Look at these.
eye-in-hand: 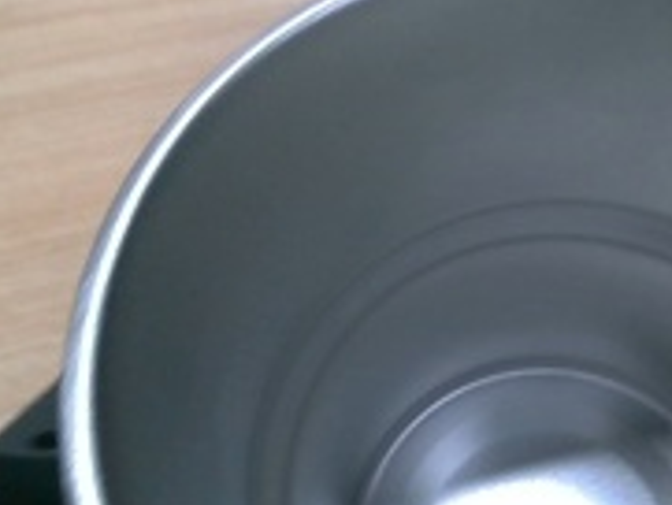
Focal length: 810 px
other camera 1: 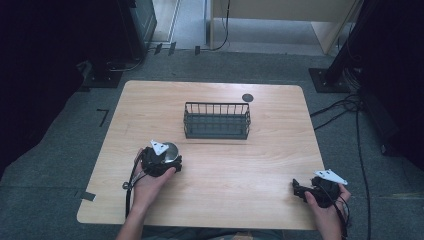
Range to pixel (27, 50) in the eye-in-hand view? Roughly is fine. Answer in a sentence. From where the picture was taken, pixel (27, 50) in the eye-in-hand view is about 8 inches away.
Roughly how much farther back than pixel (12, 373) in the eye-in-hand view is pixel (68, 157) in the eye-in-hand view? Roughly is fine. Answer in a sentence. The difference in camera distance, pixel (68, 157) in the eye-in-hand view minus pixel (12, 373) in the eye-in-hand view, is 1 inch.
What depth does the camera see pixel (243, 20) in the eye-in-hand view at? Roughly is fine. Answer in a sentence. Measured from the camera, pixel (243, 20) in the eye-in-hand view is 8 inches away.
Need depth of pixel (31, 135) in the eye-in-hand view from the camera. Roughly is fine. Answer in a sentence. Pixel (31, 135) in the eye-in-hand view has a depth from the camera of 8 inches.
